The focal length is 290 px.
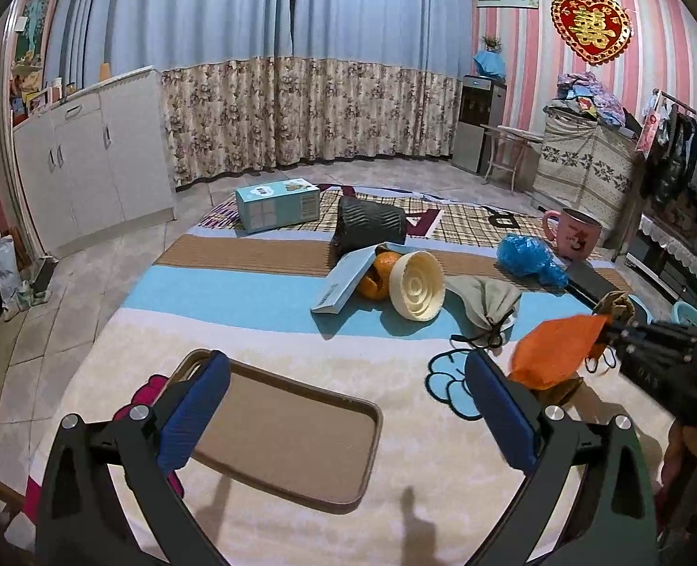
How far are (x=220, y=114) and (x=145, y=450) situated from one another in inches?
91.65

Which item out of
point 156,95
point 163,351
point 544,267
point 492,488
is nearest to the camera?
point 492,488

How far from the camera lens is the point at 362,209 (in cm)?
29.7

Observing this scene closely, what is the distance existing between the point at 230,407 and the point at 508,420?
0.169 metres

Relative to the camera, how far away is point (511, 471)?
5.38 inches

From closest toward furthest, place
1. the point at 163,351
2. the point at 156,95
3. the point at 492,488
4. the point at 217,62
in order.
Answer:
the point at 492,488
the point at 163,351
the point at 156,95
the point at 217,62

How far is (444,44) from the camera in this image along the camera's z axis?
2030 millimetres

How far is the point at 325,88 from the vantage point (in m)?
1.988

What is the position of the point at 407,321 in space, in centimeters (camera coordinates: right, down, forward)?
(5.3, 3.4, 25.3)

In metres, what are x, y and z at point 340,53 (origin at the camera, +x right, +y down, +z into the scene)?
(-0.064, -1.894, 1.829)

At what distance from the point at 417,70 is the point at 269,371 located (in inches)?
116.69

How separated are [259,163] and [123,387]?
7.440 ft

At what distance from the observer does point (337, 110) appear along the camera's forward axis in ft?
7.085

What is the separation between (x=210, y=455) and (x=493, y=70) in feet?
10.570

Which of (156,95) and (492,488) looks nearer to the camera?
(492,488)

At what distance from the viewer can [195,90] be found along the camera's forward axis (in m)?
1.519

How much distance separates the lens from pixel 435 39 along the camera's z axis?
1.976 metres

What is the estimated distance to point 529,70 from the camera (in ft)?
5.848

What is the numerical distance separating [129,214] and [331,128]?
176.3 centimetres

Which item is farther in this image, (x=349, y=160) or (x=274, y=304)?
(x=349, y=160)

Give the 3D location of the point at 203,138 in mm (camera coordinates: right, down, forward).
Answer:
(-1094, -1086, 1774)

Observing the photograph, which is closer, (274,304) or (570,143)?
(274,304)

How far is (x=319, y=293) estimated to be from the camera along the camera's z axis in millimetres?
272
